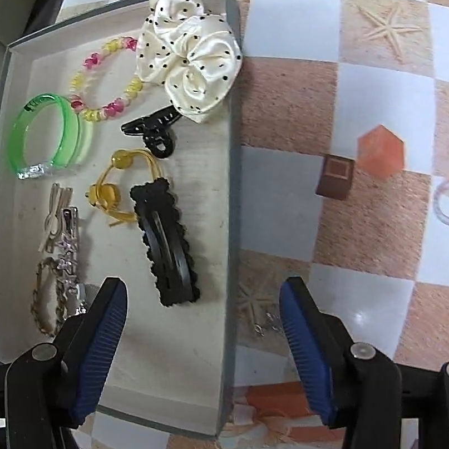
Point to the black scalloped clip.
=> [167, 243]
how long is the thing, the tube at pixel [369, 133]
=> Not found.
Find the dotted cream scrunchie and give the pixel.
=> [192, 57]
